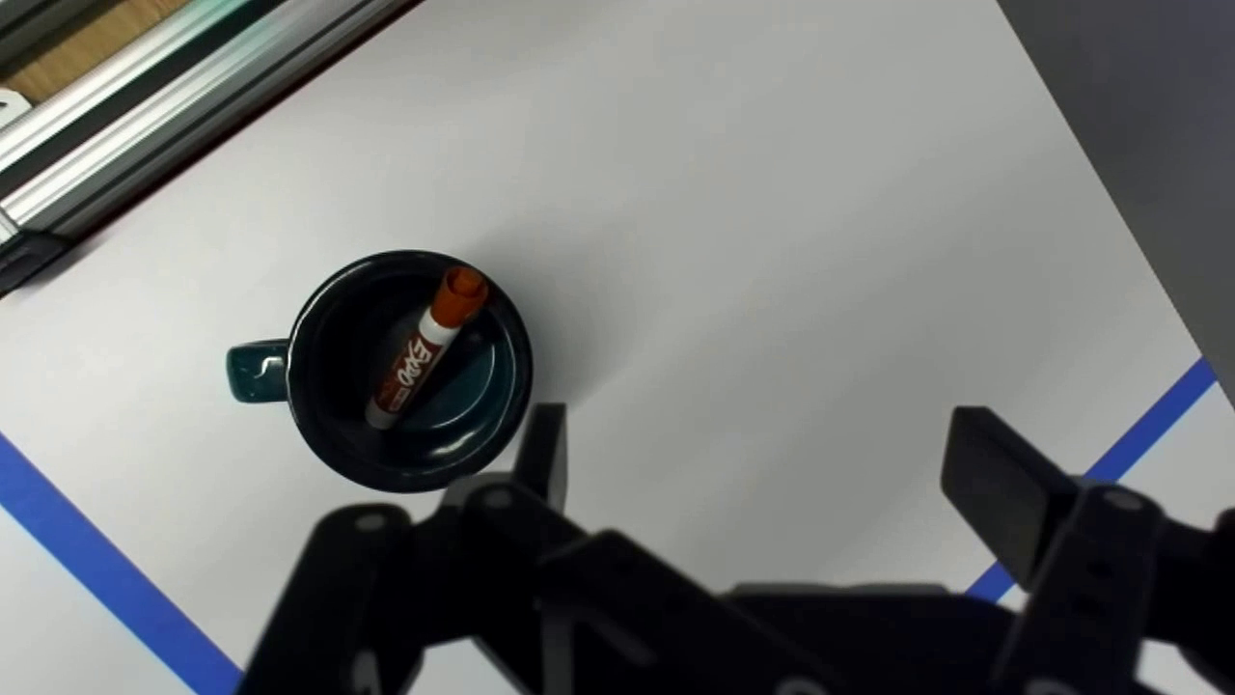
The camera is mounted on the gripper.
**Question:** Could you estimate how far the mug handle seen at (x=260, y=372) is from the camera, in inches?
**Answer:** The mug handle seen at (x=260, y=372) sits about 12.0 in away.

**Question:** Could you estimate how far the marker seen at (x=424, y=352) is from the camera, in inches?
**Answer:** The marker seen at (x=424, y=352) sits about 12.5 in away.

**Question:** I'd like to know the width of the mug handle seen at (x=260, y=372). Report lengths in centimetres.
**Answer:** About 2.4 cm across.

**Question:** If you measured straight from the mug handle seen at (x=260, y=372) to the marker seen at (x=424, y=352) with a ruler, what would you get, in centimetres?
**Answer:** 6.9 cm

